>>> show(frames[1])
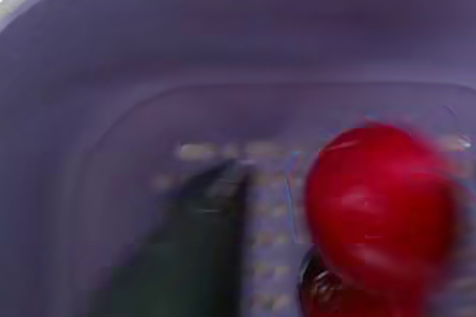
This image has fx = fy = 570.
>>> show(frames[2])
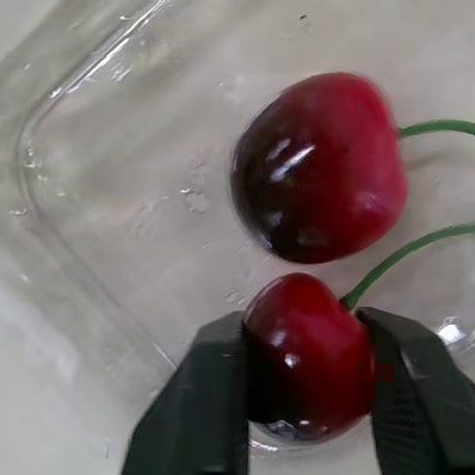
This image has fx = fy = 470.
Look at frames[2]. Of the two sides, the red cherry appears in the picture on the right.
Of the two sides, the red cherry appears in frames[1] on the right.
